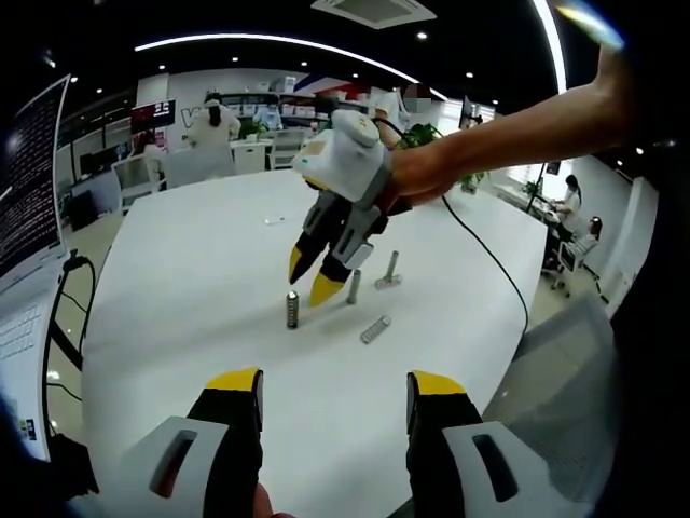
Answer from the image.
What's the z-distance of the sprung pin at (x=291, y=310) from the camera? ~27.6 cm
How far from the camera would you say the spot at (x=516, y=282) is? ~46.4 cm
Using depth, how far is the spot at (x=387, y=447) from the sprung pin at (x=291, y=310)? ~19.7 cm
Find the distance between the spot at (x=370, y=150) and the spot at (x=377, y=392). ~24.7 cm
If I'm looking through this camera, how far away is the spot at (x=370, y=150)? ~16.7 cm
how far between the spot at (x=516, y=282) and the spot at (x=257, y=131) ~380.7 cm
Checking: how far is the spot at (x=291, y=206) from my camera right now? ~65.5 cm
